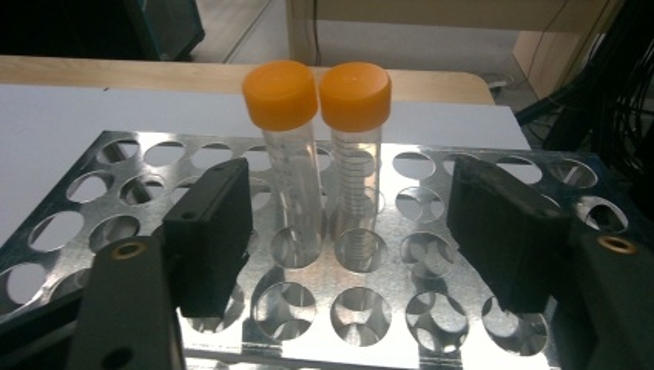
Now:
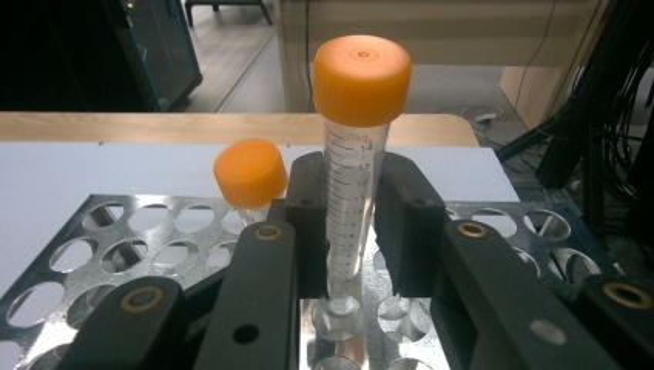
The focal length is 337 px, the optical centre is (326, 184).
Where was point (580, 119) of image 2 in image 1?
[595, 89]
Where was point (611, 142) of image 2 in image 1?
[624, 115]
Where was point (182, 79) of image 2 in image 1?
[184, 34]
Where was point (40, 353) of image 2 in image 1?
[63, 277]
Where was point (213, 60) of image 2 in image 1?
[216, 15]
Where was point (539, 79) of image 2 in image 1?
[556, 45]
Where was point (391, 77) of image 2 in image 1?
moved
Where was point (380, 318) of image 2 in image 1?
[404, 252]
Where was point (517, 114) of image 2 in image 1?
[528, 83]
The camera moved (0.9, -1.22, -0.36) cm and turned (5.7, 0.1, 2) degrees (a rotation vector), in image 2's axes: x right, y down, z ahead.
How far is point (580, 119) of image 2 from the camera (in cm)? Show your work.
In image 1: (595, 89)
Lens distortion: small
With the camera's turn undone = (595, 89) rotated by (-5.7, -0.1, -2) degrees = (585, 115)
Shift in x = 585 − 580 = 5 px, too small to triangulate
Depth by eye ≈ 106.8 cm
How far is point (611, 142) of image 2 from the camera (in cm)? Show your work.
In image 1: (624, 115)
Lens distortion: small
With the camera's turn undone = (624, 115) rotated by (-5.7, -0.1, -2) degrees = (616, 139)
Shift in x = 616 − 611 = 5 px, too small to triangulate
Depth by eye ≈ 108.9 cm
